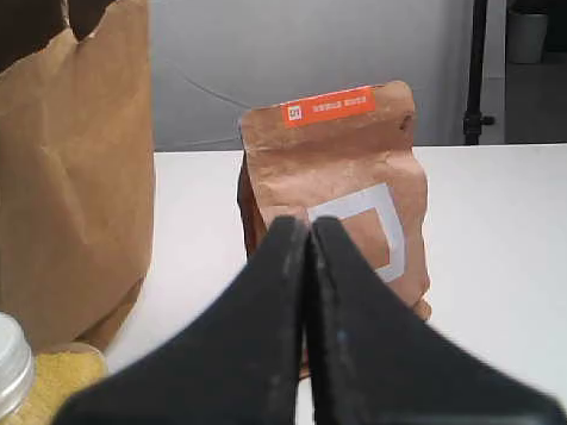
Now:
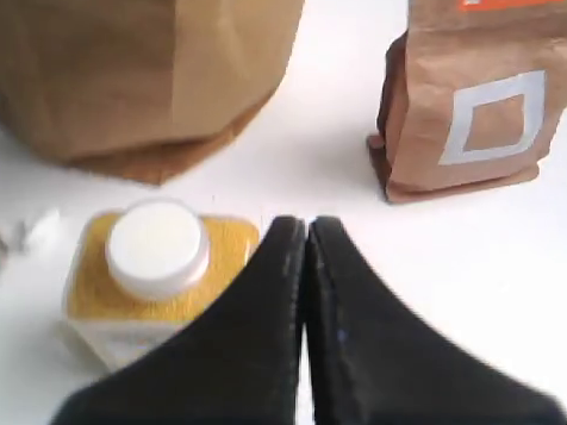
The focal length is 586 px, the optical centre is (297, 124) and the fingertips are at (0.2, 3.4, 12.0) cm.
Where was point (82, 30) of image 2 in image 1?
out of view
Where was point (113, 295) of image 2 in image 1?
out of view
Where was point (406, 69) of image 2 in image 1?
[255, 193]
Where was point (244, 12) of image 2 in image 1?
[76, 155]
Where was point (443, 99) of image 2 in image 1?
[299, 218]
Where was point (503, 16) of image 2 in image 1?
[327, 129]
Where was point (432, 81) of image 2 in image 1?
[283, 201]
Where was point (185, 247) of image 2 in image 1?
out of view
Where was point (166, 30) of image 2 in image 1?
out of view
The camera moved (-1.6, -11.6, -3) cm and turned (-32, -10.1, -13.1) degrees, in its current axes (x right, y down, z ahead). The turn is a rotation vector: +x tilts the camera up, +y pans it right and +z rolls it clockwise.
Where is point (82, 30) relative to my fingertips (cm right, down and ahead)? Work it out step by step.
Same point in image 1: out of view, so can't triangulate
Depth ≈ 27.4 cm
Right of the camera = (x − centre x) × depth ÷ focal length = (82 − 297) × 27.4 ÷ 586 = -10.1 cm
Down from the camera = (y − centre y) × depth ÷ focal length = (30 − 124) × 27.4 ÷ 586 = -4.4 cm
Offset = (right, down, depth) − fingertips = (-10.1, -4.4, 27.4) − (0.2, 3.4, 12.0) = (-10.3, -7.8, 15.4) cm
Would the fingertips close on that exact spot? no
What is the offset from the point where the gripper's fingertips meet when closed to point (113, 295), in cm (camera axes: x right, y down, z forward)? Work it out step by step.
Same point in image 1: out of view, so can't triangulate
Depth ≈ 25.1 cm
Right of the camera = (x − centre x) × depth ÷ focal length = (113 − 297) × 25.1 ÷ 586 = -7.9 cm
Down from the camera = (y − centre y) × depth ÷ focal length = (295 − 124) × 25.1 ÷ 586 = 7.3 cm
Offset = (right, down, depth) − fingertips = (-7.9, 7.3, 25.1) − (0.2, 3.4, 12.0) = (-8.1, 3.9, 13.1) cm
Would the fingertips close on that exact spot? no
